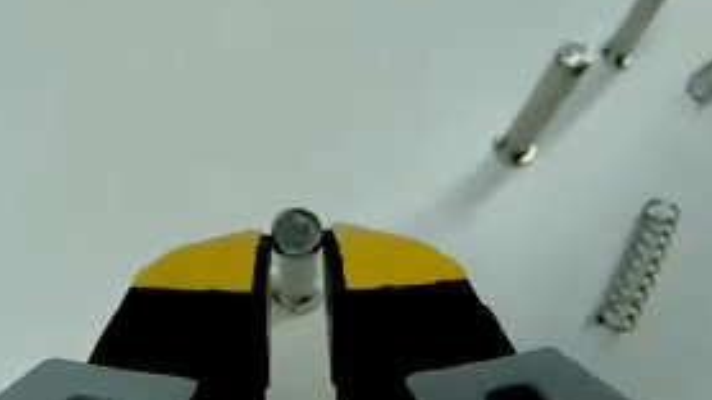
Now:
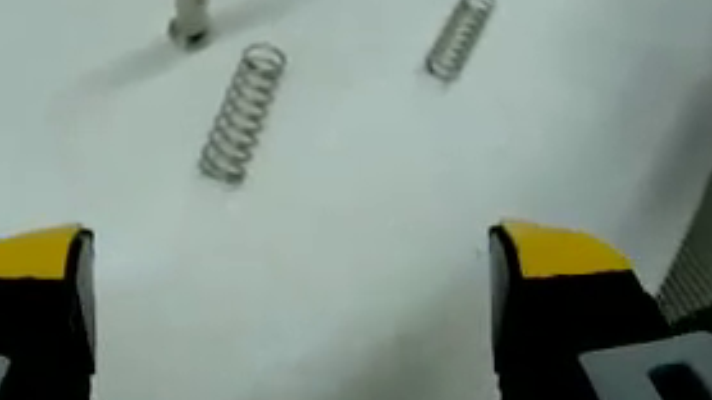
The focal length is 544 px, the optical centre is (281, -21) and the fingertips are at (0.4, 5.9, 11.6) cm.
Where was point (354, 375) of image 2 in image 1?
out of view
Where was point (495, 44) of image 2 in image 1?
[678, 263]
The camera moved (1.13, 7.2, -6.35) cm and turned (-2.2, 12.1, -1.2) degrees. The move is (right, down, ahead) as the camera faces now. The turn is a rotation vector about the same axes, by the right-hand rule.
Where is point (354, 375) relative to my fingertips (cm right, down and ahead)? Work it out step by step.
Match in image 1: out of view, so can't triangulate
Depth: about 13.2 cm
Right of the camera: about 2.2 cm
Down from the camera: about 12.0 cm
From the fingertips = (right, down, depth) - fingertips = (2.2, 12.0, 13.2) - (0.4, 5.9, 11.6) = (1.8, 6.1, 1.6) cm
If I closed now, would that point be between the fingertips? no
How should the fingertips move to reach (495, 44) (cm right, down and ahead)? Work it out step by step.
Match in image 1: (678, 263)
Lens distortion: too large to triangulate
Depth: about 23.9 cm
Right of the camera: about 10.0 cm
Down from the camera: about 3.0 cm
From the fingertips = (right, down, depth) - fingertips = (10.0, 3.0, 23.9) - (0.4, 5.9, 11.6) = (9.6, -2.9, 12.3) cm
If I closed now, would that point be between the fingertips? no
